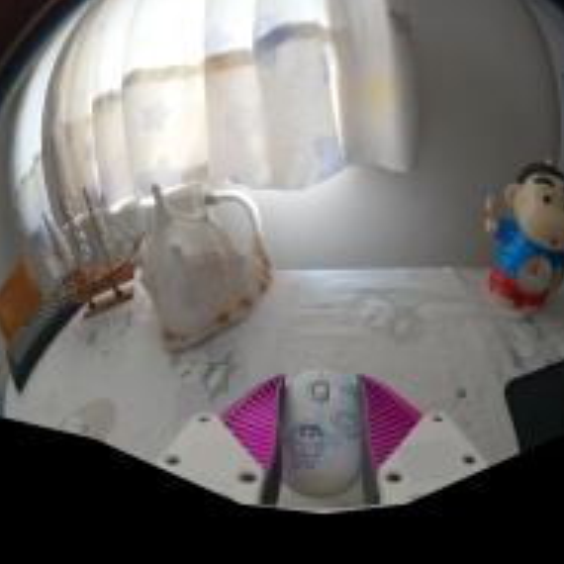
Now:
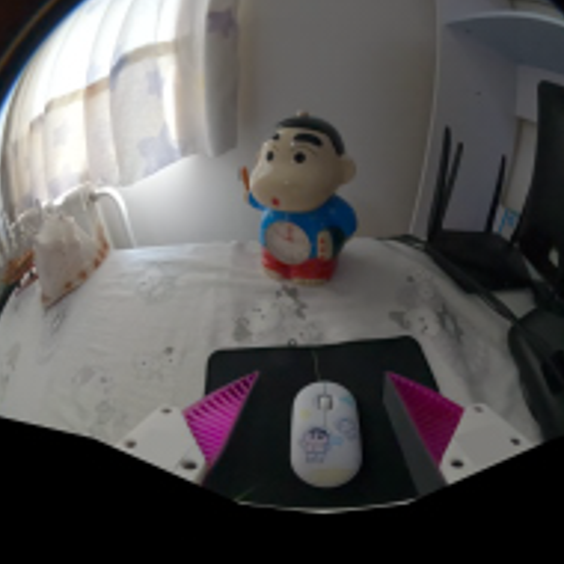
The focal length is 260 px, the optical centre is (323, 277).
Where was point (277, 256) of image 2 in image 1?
[519, 287]
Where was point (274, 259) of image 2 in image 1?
[515, 289]
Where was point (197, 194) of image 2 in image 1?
[354, 210]
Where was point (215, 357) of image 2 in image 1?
[509, 389]
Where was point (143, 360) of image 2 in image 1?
[438, 412]
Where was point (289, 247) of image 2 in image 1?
[529, 279]
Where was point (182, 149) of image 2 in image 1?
[347, 158]
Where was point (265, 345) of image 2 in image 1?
[536, 368]
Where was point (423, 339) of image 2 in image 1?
out of view
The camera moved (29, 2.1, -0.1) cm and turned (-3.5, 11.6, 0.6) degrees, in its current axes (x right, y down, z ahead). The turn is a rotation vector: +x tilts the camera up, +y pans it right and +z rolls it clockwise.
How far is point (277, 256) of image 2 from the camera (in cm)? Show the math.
Match in image 1: (519, 287)
Lens distortion: too large to triangulate
Depth ≈ 35.7 cm
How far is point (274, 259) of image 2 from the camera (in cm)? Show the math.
Match in image 1: (515, 289)
Lens distortion: too large to triangulate
Depth ≈ 36.8 cm
